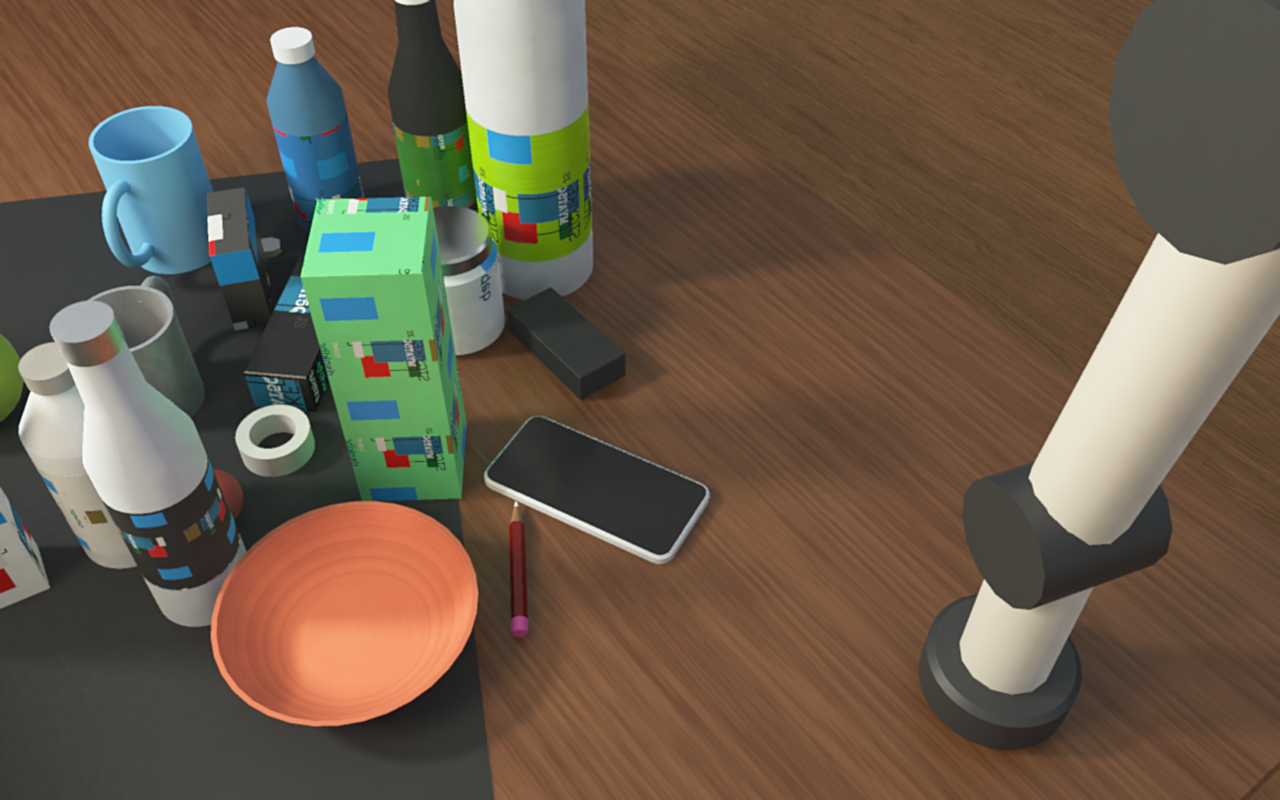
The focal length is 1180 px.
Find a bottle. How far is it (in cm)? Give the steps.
Position in the image: (310, 127)
Opposite edges: (276, 136), (347, 118)
Span in pixels = sqrt((347 - 276)**2 + (136 - 118)**2) = 73 px
Real span ~ 5.6 cm
Depth = focal length * real span / span in pixels = 1180 * 5.6 / 73 = 90.5 cm
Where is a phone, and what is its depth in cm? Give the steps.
Position in the image: (598, 488)
Opposite edges: (506, 445), (690, 529)
Span in pixels = sqrt((690 - 506)**2 + (529 - 445)**2) = 202 px
Real span ~ 14.5 cm
Depth = focal length * real span / span in pixels = 1180 * 14.5 / 202 = 84.7 cm
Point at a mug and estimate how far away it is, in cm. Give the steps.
Position in the image: (153, 189)
Opposite edges: (140, 107), (169, 273)
Span in pixels = sqrt((169 - 140)**2 + (273 - 107)**2) = 169 px
Real span ~ 13.1 cm
Depth = focal length * real span / span in pixels = 1180 * 13.1 / 169 = 91.5 cm
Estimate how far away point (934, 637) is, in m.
0.686
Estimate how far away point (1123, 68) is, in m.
0.300
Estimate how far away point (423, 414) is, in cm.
73.2
